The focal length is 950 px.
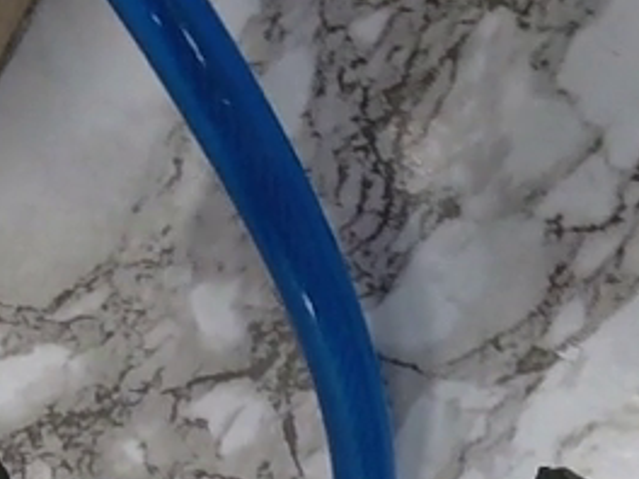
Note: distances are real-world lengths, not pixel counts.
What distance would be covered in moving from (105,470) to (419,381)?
8.1 centimetres

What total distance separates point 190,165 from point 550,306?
7.2 cm

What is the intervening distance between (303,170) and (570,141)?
4.7cm

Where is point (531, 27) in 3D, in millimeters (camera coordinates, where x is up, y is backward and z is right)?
(33, -157, 34)

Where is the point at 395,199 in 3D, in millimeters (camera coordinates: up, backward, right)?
(7, -174, 14)

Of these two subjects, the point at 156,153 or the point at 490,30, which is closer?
the point at 490,30

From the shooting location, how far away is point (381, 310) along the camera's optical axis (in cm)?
18.2

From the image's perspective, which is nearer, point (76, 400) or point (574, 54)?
point (574, 54)

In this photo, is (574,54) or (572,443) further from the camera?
(572,443)

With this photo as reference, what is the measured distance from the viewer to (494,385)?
0.594ft

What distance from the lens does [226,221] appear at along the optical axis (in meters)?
0.185

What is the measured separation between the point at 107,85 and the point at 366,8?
52 mm

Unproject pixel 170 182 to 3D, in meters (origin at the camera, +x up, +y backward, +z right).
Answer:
(0.010, -0.185, -0.029)

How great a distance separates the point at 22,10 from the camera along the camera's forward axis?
0.177 meters

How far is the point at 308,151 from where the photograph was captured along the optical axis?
0.175 m

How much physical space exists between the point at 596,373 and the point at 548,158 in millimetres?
42

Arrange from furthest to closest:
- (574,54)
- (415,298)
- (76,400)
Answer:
(76,400)
(415,298)
(574,54)

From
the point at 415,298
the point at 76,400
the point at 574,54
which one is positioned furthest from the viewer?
the point at 76,400

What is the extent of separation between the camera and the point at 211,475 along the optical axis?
208 mm

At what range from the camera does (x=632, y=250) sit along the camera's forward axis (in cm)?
16.5

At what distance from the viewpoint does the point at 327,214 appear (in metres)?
0.179

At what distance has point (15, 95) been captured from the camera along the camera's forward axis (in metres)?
0.187

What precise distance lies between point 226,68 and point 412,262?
5.3 cm
